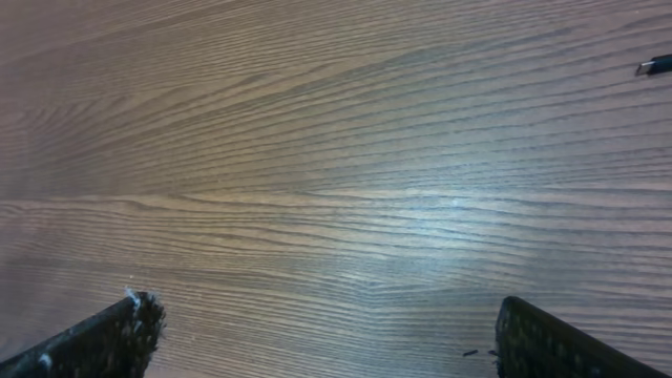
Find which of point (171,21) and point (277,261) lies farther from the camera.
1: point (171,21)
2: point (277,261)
1
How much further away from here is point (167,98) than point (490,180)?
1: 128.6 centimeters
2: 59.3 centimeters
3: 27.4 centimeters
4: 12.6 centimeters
4
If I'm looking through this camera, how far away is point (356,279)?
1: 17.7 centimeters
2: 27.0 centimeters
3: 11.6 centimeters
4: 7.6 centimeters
2
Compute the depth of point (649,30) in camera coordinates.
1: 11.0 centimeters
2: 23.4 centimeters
2
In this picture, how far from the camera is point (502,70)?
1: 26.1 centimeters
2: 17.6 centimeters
1
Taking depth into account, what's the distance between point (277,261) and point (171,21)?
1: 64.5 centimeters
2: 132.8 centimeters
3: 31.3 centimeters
3
